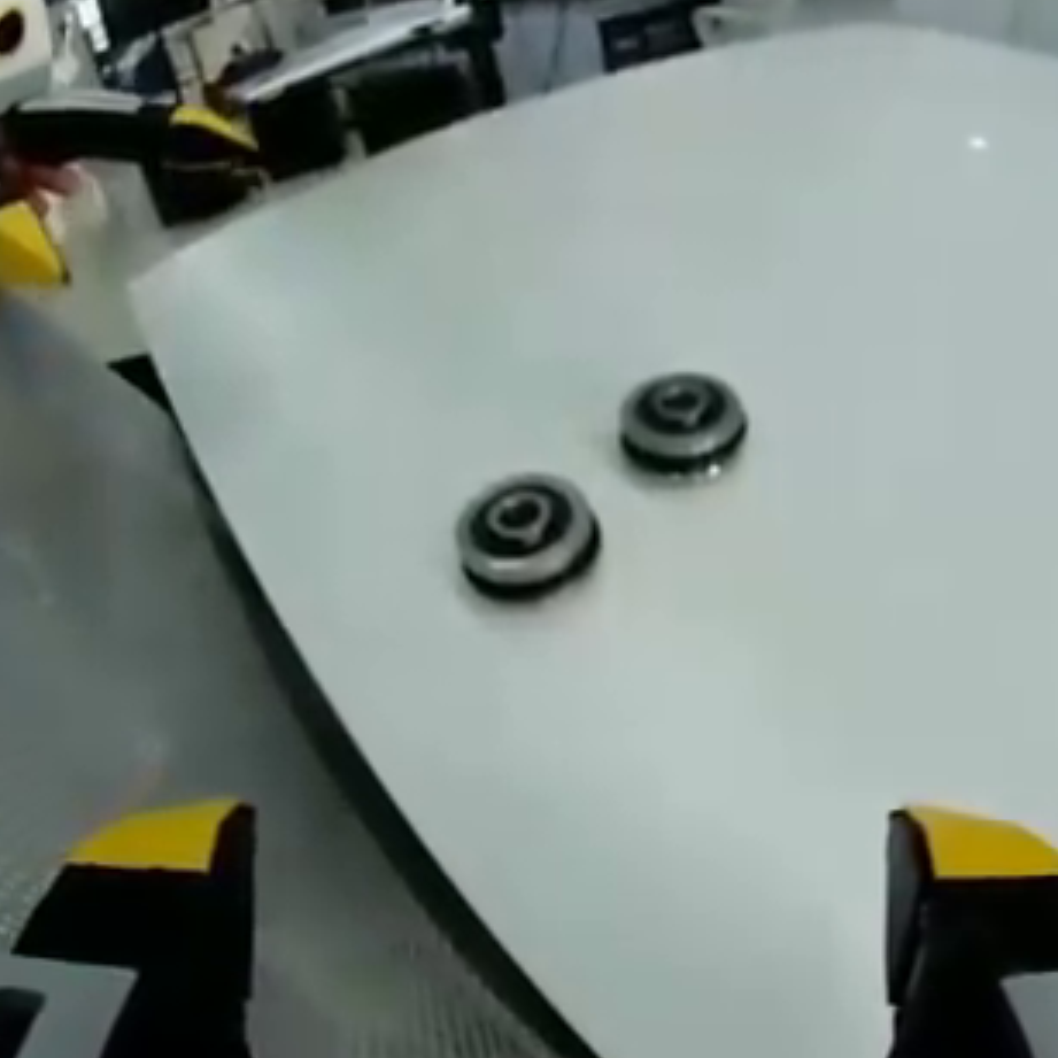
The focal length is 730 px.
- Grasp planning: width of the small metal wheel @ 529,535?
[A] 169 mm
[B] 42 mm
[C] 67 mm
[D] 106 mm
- [B]
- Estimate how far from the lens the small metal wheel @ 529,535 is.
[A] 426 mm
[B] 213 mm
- [B]
